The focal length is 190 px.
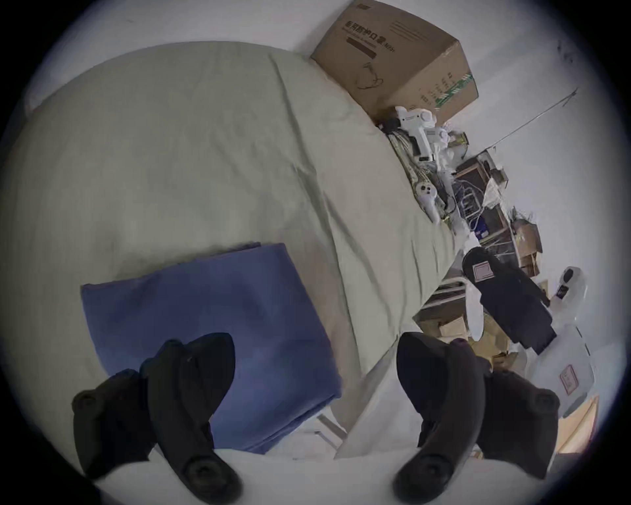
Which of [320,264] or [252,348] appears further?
[320,264]

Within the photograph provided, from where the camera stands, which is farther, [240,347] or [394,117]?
[394,117]

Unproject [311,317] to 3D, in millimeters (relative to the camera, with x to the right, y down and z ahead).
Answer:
(-4, 71, 200)

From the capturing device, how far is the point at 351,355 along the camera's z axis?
0.223 m

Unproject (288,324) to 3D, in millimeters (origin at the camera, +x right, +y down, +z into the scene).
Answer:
(-29, 74, 184)

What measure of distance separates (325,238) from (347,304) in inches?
3.73

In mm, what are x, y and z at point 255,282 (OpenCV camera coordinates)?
(-60, 29, 178)

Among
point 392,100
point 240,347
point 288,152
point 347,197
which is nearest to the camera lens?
point 240,347

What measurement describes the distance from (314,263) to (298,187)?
0.383ft

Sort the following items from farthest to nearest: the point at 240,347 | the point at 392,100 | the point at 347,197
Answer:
the point at 392,100 → the point at 347,197 → the point at 240,347

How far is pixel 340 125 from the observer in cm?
41.0

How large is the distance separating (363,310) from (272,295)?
0.136m

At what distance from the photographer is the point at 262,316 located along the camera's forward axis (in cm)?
17.3

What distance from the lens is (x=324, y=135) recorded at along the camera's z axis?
13.85 inches

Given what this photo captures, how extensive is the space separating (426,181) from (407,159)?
112mm

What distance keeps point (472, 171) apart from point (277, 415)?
278.6 centimetres

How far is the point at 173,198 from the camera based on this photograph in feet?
0.561

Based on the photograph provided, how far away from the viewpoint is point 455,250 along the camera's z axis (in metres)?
0.535

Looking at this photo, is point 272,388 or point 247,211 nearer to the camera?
point 272,388

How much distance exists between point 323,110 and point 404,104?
15.74 inches

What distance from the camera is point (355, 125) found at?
45.6cm

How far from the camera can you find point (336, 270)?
0.824 feet

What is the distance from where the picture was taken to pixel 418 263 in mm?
370
